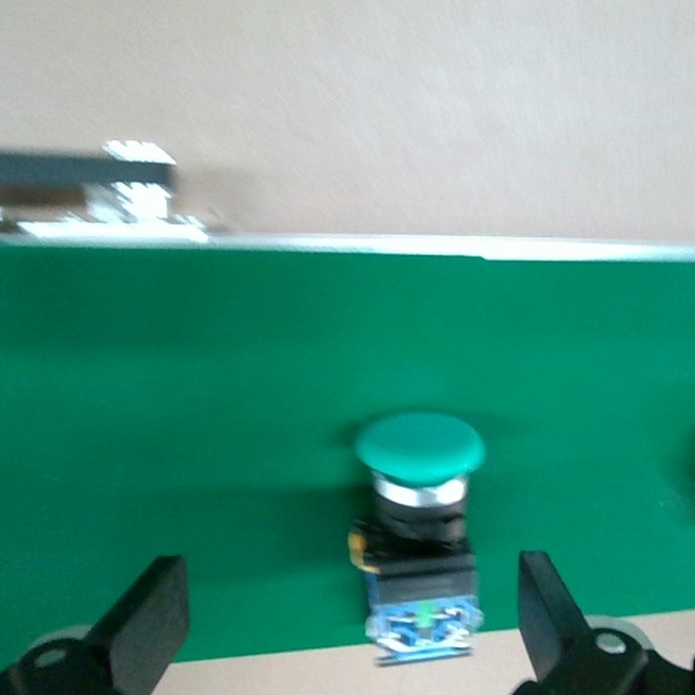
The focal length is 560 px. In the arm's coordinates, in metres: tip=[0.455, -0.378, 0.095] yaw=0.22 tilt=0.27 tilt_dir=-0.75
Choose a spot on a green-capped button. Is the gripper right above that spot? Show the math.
Green-capped button: pixel (420, 530)
Spot straight below the gripper: (346, 505)
Error right in the picture ~ 0.025 m
Error up in the picture ~ -0.008 m
Picture right, in the arm's axes = (cos(yaw), sin(yaw)) = (cos(0.22), sin(0.22)) = (0.976, 0.218)
Picture up, in the arm's axes = (-sin(yaw), cos(yaw)) = (-0.218, 0.976)
Move = error right * picture right + error up * picture up = 0.025 * (0.976, 0.218) + (-0.008) * (-0.218, 0.976) = (0.026, -0.002) m
Goal = tip + move = (0.455, -0.378) + (0.026, -0.002) = (0.481, -0.380) m
Length of the move = sqrt(0.026**2 + (-0.002)**2) = 0.026 m
Lined up (within 0.02 m)? 0.026 >= 0.02, so no
